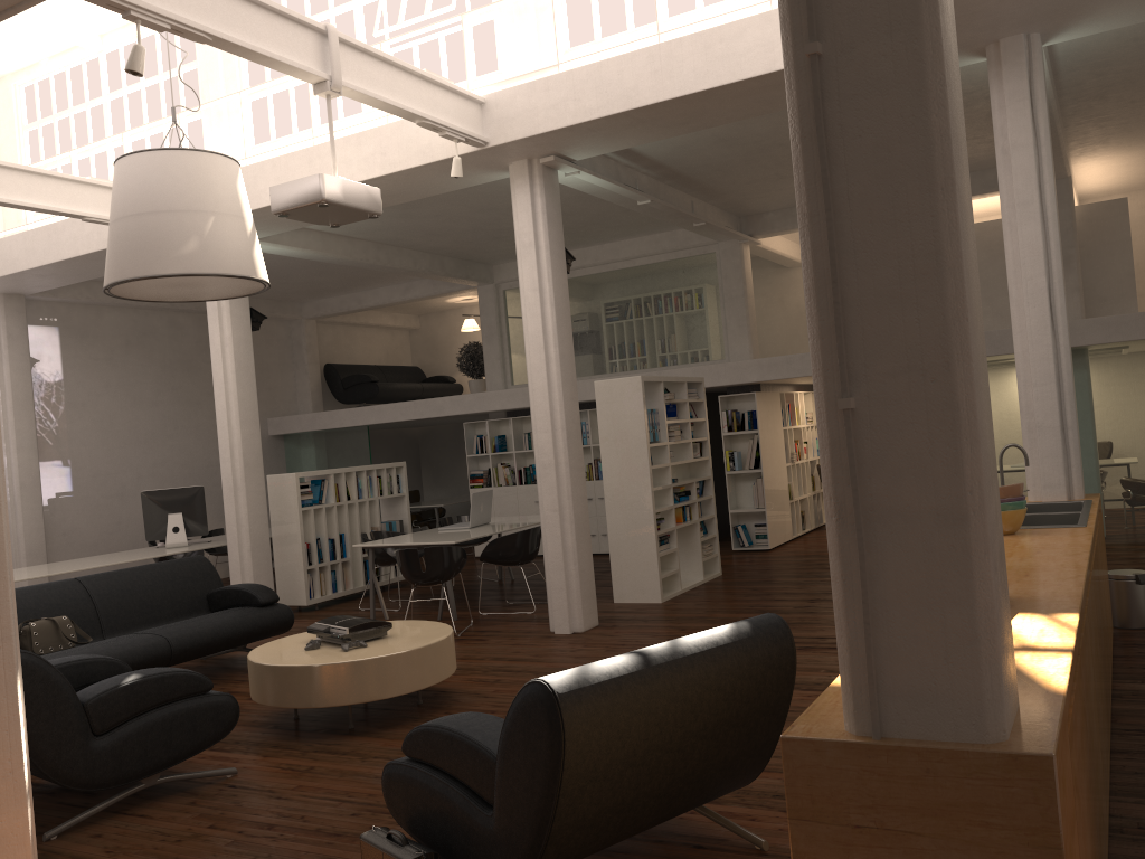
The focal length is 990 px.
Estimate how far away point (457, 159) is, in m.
9.41
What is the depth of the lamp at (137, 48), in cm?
636.8
